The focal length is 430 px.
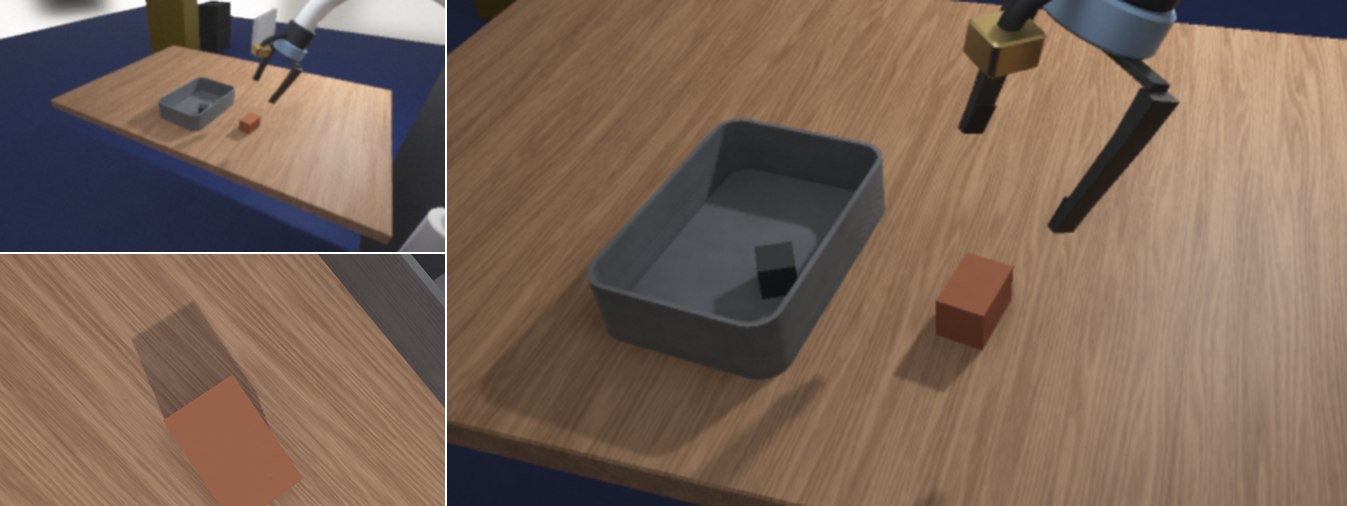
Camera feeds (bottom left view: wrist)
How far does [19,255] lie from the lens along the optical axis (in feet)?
0.791

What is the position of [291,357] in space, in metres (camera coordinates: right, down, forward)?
(0.039, -0.012, 0.244)

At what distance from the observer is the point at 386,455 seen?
0.785ft

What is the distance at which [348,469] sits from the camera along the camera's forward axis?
236 millimetres

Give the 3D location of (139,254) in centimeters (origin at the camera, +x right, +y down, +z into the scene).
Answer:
(-4.6, -7.0, 24.6)

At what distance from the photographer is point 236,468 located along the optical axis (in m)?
0.195

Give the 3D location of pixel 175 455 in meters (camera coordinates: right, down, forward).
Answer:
(-0.025, 0.041, 0.230)

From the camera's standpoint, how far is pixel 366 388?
0.245 meters

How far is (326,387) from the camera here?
0.797ft

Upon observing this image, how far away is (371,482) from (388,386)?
5.6 cm

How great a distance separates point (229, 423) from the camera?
19.8 cm

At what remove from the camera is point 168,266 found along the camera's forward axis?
24.7cm

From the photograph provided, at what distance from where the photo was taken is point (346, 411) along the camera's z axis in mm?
242
